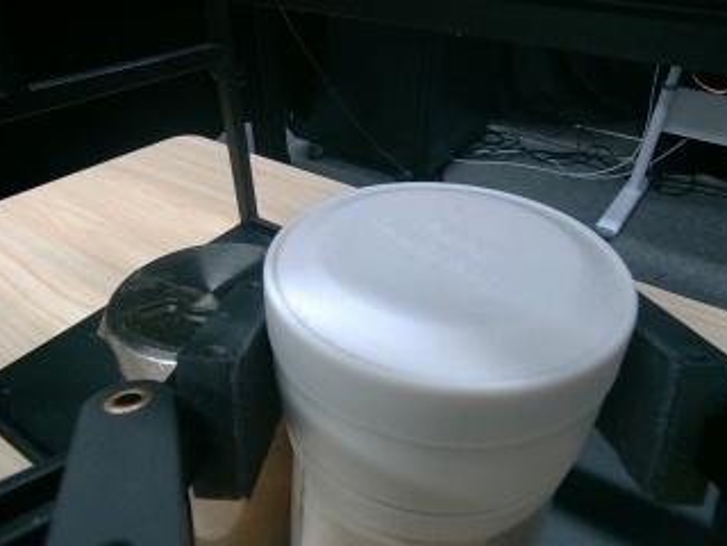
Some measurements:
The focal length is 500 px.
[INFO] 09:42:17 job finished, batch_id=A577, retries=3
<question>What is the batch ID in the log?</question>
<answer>A577</answer>
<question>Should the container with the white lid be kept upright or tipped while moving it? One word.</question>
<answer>Upright</answer>
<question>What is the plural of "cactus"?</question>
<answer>Cacti or cactuses</answer>
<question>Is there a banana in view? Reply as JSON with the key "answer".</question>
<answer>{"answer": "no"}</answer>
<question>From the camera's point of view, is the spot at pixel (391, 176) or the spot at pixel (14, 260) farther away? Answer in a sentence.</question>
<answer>Of the spot at pixel (14, 260) and the spot at pixel (391, 176), the more distant from the viewpoint is the spot at pixel (391, 176).</answer>
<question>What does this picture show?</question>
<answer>A gripper's dark jaws are around a white-lidded container, with another clear-topped container beside it and a light wooden table behind.</answer>
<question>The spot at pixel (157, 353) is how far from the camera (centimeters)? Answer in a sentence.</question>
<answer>The distance between the lens and the spot at pixel (157, 353) is 13 cm.</answer>
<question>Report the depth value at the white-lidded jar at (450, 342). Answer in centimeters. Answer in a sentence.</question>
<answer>The white-lidded jar at (450, 342) is at a depth of 6 cm.</answer>
